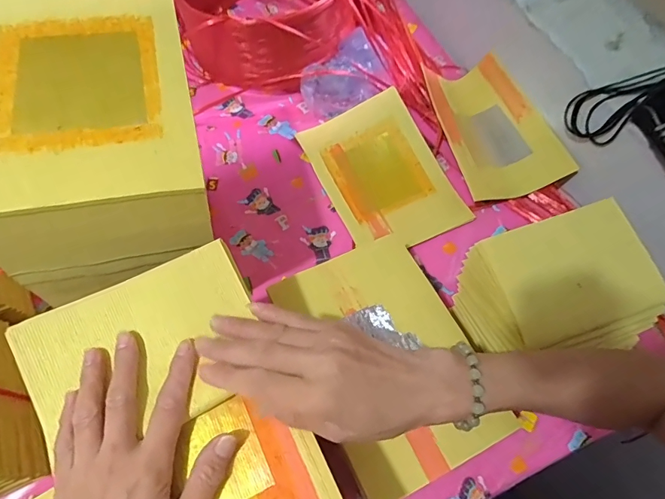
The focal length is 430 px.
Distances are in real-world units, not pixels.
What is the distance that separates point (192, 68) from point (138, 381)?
0.56 m

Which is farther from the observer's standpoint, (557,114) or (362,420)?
(557,114)

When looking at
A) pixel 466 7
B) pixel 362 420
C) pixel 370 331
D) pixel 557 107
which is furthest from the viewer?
pixel 466 7

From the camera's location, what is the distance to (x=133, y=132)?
1.036ft

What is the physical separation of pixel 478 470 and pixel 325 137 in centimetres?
46.5

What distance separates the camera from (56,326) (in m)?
0.30

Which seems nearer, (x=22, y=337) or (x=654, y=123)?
(x=22, y=337)

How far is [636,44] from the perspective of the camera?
1.780 feet

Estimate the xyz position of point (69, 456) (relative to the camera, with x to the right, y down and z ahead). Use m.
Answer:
(-0.167, 0.131, 0.265)

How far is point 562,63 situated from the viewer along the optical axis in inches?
21.72

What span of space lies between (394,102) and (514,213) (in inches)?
9.09

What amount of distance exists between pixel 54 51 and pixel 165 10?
0.10 m

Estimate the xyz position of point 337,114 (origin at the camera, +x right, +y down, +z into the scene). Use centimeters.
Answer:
(0.7, -20.4, 65.2)

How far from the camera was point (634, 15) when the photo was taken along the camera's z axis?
55.1cm

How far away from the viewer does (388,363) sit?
0.28m

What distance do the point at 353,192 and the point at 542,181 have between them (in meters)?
0.26

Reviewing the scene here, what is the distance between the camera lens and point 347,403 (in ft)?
0.86

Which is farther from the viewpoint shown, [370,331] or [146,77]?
[370,331]

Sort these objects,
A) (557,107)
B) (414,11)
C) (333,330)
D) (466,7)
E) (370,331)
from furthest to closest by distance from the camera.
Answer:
(414,11), (466,7), (557,107), (370,331), (333,330)

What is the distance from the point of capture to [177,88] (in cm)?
33.8

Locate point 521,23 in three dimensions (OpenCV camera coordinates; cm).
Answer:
(25.5, -30.4, 58.8)

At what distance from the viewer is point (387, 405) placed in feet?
0.88

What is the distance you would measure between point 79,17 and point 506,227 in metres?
0.53
